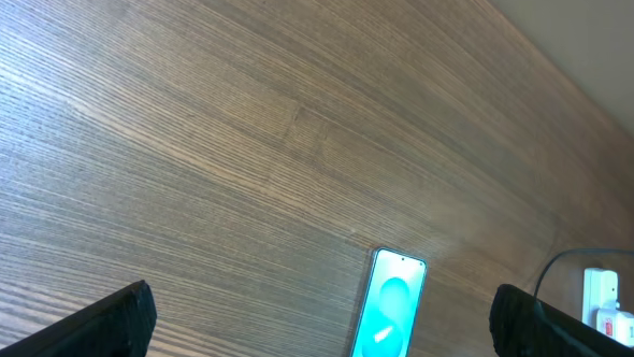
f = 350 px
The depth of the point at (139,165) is 28.2 centimetres.
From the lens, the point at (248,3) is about 33.1 centimetres away.
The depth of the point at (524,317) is 8.0 centimetres.
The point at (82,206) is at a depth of 26.5 centimetres.
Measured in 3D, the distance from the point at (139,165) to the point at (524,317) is 28.2 centimetres.
